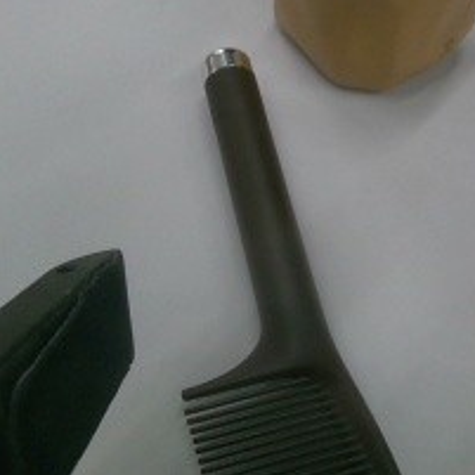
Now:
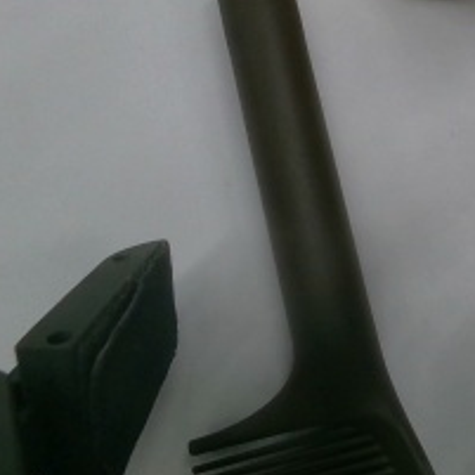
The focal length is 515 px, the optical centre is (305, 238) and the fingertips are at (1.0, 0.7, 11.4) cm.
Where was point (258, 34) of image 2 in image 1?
[233, 112]
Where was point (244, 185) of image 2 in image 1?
[224, 217]
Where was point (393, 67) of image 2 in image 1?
[332, 138]
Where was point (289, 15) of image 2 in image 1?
[255, 101]
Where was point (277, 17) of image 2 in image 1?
[246, 101]
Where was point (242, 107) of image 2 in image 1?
[222, 162]
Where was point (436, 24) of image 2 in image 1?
[363, 111]
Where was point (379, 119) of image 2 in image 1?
[323, 173]
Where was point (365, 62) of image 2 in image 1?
[311, 135]
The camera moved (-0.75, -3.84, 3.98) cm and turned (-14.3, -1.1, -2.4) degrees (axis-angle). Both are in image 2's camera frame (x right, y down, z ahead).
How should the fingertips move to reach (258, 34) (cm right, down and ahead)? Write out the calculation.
In image 1: (233, 112)
Lens distortion: small
Corrected for the turn = (233, 112) rotated by (14.3, 1.1, 2.4) degrees = (245, -39)
Parallax in y = -39 - 34 = -73 px
Pixels from centre = -39 - 238 = -277 px
Depth = (focal length · move down - pixels from centre · move ahead) / parallax = (515 · (-3.84) - (-277) · 3.98) / (-73) = (-1977.6 - (-1102.46)) / (-73) = -875.14 / (-73) = 12.0 cm
Right of the camera = (x - centre x) · depth / focal length = (258 - 305) · 12.0 / 515 = -1.1 cm
Down from the camera = (y - centre y) · depth / focal length = (34 - 238) · 12.0 / 515 = -4.8 cm
From the fingertips = (right, down, depth) - fingertips = (-1.1, -4.8, 12.0) - (1.0, 0.7, 11.4) = (-2.1, -5.5, 0.6) cm
Would the fingertips close on that exact spot? no
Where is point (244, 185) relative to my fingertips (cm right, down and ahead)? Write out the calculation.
In image 1: (224, 217)
Lens distortion: small
Corrected for the turn = (224, 217) rotated by (14.3, 1.1, 2.4) degrees = (235, 81)
Parallax in y = 81 - 185 = -104 px
Pixels from centre = 81 - 238 = -157 px
Depth = (focal length · move down - pixels from centre · move ahead) / parallax = (515 · (-3.84) - (-157) · 3.98) / (-104) = (-1977.6 - (-624.86)) / (-104) = -1352.74 / (-104) = 13.0 cm
Right of the camera = (x - centre x) · depth / focal length = (244 - 305) · 13.0 / 515 = -1.5 cm
Down from the camera = (y - centre y) · depth / focal length = (185 - 238) · 13.0 / 515 = -1.3 cm
From the fingertips = (right, down, depth) - fingertips = (-1.5, -1.3, 13.0) - (1.0, 0.7, 11.4) = (-2.5, -2.0, 1.6) cm
Would the fingertips close on that exact spot? no
